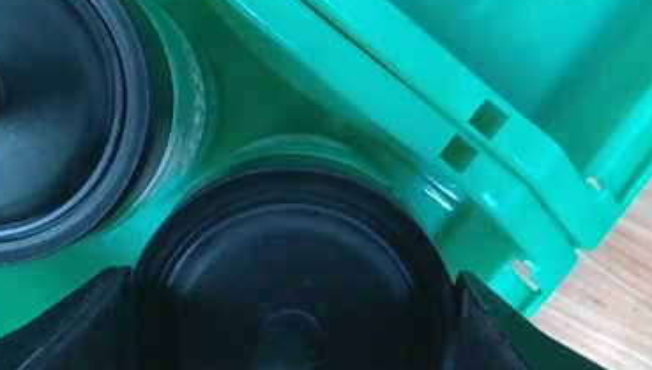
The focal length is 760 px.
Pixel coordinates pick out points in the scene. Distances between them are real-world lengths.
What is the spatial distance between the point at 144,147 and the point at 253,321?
0.037 m

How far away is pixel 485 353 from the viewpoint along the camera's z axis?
0.354 ft

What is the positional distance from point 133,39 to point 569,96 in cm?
15.2

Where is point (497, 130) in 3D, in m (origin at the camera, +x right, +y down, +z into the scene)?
(0.038, -0.012, 0.168)

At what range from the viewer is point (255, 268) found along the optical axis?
0.131 meters

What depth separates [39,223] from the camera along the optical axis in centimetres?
13.6

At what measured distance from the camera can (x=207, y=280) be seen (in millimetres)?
132

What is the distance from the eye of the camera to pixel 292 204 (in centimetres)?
13.1

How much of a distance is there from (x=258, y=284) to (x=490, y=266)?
0.322 feet

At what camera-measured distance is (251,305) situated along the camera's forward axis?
132 millimetres

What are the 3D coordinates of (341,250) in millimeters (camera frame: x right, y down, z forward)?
(3, 11, 131)

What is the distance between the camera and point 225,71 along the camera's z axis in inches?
9.45

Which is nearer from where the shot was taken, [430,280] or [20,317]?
[430,280]

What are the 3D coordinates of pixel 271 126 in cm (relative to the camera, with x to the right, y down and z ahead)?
(-1.8, -1.9, 24.3)

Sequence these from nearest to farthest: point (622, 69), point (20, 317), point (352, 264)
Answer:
point (352, 264) < point (20, 317) < point (622, 69)

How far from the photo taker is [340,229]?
5.17 inches

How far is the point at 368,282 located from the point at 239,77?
0.410 feet

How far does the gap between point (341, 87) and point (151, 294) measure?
0.063 metres

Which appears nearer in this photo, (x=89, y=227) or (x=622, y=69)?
(x=89, y=227)

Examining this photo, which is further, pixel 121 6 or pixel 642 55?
pixel 642 55

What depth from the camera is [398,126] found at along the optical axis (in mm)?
168

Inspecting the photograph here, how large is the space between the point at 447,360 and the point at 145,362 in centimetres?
5.4

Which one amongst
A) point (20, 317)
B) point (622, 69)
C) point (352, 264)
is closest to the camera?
point (352, 264)
